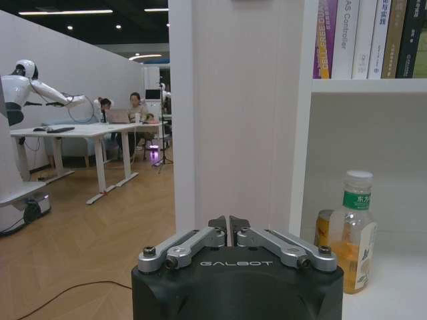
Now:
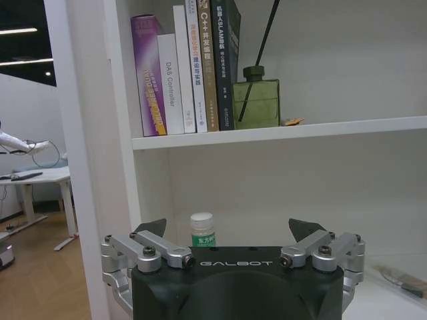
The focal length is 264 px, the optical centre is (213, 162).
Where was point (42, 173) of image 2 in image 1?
[74, 128]
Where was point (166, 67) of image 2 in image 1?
[345, 1]
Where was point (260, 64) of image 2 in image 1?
hidden
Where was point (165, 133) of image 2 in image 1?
[329, 79]
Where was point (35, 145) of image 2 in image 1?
[72, 98]
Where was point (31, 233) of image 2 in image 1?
[61, 186]
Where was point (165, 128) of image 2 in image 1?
[329, 73]
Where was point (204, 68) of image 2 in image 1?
[394, 4]
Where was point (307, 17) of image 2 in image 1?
out of view
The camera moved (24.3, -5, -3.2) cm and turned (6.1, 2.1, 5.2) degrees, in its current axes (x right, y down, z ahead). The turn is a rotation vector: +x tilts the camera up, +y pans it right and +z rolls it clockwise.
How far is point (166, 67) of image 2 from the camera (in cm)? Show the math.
In image 1: (345, 1)
Lens distortion: small
Corrected for the turn = (345, 1) rotated by (-6.1, -2.1, -5.2) degrees = (313, 30)
Disparity in x = 313 − 166 = 147 px
Pixels from centre = 313 − 213 = 100 px
Depth = (focal length × move right − pixels from centre × move ahead) ÷ disparity = (264 × 24.3 − 100 × (-3.2)) ÷ 147 = (6415.2 − (-320)) ÷ 147 = 6735.2 ÷ 147 = 45.8 cm
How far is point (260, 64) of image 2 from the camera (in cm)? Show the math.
In image 1: hidden, so can't triangulate
Depth by eye ≈ 61.6 cm
